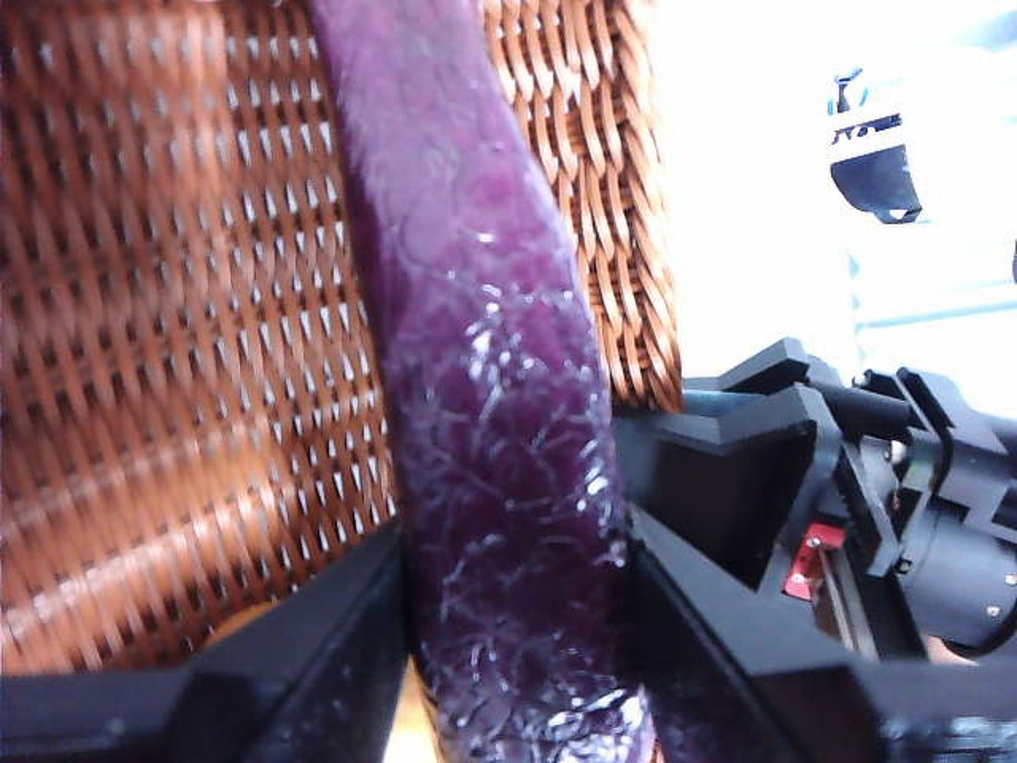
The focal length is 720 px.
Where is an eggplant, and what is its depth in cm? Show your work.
Pixel: (487, 414)
Edges: (388, 396), (600, 361)
Size in the image = √((600 − 388)² + (396 − 361)²) = 215 px
True size ≈ 2.8 cm
Depth = focal length × true size / size in the image = 720 × 2.8 / 215 = 9.4 cm
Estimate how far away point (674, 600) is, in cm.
9.0
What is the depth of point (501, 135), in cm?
9.8
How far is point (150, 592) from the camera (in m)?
0.174
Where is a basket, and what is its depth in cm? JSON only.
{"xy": [174, 318], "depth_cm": 18.0}
